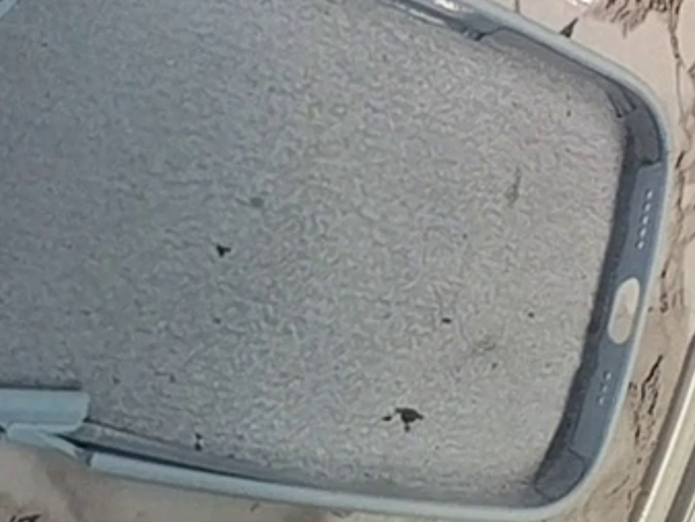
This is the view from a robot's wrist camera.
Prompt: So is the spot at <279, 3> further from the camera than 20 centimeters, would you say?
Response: no

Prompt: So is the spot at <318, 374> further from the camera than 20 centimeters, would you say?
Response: no

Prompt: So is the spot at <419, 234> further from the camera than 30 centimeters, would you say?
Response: no

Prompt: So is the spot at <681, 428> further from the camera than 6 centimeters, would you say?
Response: yes

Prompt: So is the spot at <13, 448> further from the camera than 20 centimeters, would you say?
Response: no

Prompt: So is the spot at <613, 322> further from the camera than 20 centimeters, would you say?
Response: no

